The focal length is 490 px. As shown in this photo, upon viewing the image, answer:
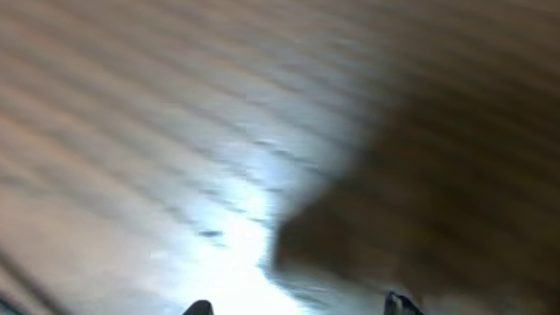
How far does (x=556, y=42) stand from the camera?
90 millimetres

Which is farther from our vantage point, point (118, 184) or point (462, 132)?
point (118, 184)

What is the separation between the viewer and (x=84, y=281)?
0.13 meters

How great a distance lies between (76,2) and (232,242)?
0.222 feet

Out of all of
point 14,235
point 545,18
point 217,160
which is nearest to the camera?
point 545,18

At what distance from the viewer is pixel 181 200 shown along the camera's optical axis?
4.61 inches

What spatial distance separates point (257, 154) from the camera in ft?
0.36

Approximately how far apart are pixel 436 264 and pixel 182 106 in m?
0.07

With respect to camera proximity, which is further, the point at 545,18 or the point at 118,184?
the point at 118,184

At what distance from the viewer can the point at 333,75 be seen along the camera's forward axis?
10.2cm

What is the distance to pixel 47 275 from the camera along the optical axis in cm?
13.2

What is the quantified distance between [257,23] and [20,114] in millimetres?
68

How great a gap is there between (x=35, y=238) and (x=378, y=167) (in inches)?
3.70

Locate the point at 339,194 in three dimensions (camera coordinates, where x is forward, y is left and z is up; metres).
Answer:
(0.106, -0.013, -0.008)

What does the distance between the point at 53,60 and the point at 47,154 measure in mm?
24

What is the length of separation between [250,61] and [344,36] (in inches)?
0.83

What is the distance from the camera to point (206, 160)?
0.11 metres

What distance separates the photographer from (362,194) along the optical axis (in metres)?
0.10

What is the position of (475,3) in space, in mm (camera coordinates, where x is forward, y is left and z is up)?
(93, -37, 29)

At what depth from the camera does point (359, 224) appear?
0.348 feet

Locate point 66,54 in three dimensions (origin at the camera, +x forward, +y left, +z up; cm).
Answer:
(11.9, 5.2, 2.5)

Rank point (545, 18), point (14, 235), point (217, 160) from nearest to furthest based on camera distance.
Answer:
1. point (545, 18)
2. point (217, 160)
3. point (14, 235)
